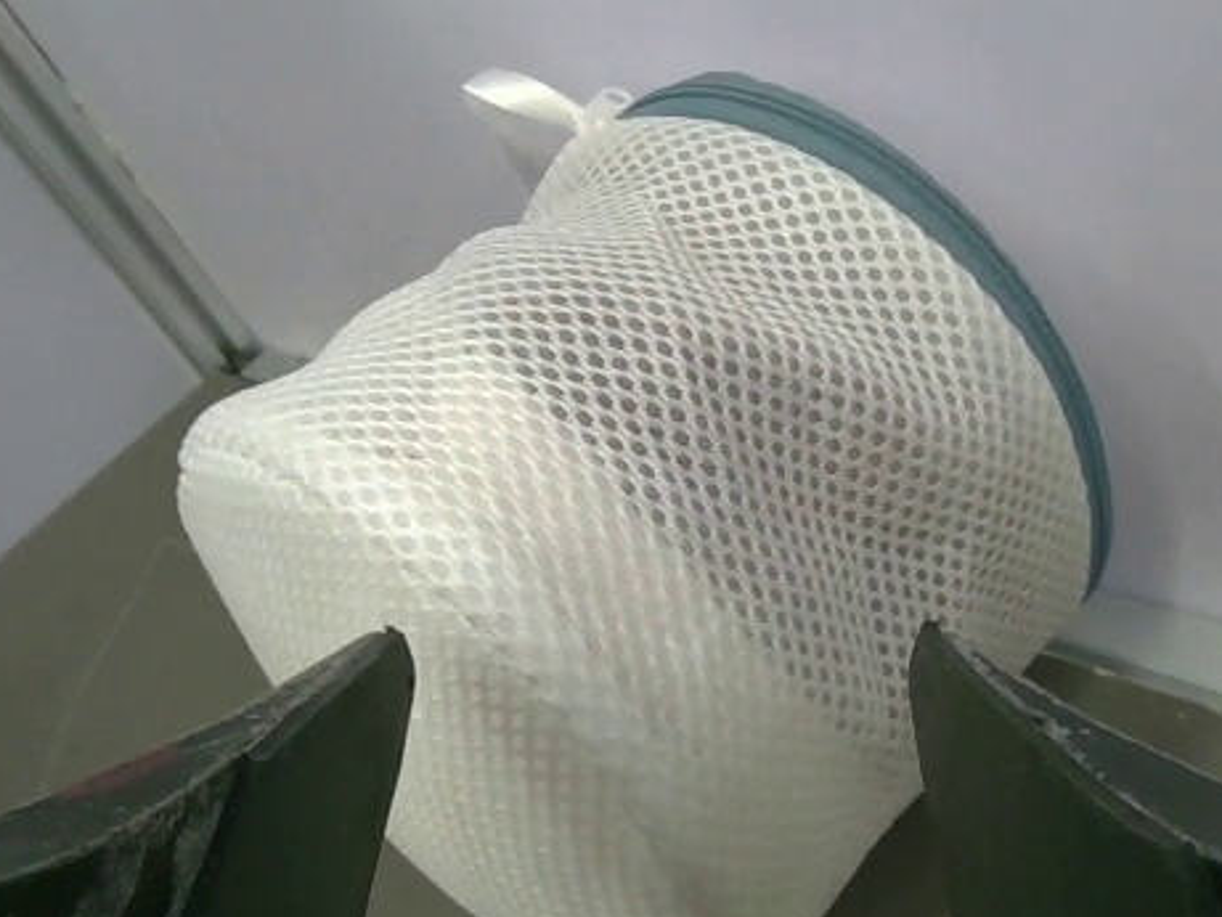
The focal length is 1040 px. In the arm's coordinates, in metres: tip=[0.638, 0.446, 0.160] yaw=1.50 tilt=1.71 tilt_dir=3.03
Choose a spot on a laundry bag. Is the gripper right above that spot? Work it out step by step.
Laundry bag: at (687, 534)
Spot straight below the gripper: (699, 735)
Gap right in the picture ≈ 0.004 m
Gap up in the picture ≈ 0.022 m
Picture right, in the arm's axes = (cos(yaw), sin(yaw)) = (cos(1.50), sin(1.50)) = (0.071, 0.997)
Picture up, in the arm's axes = (-sin(yaw), cos(yaw)) = (-0.997, 0.071)
Move = gap right · picture right + gap up · picture up = 0.004 · (0.071, 0.997) + 0.022 · (-0.997, 0.071) = (-0.022, 0.006) m
Target = tip + move = (0.638, 0.446) + (-0.022, 0.006) = (0.616, 0.452) m
Distance to move = √((-0.022)² + 0.006²) = 0.023 m
Lined up (within 0.02 m)? 0.023 ≥ 0.02, so no
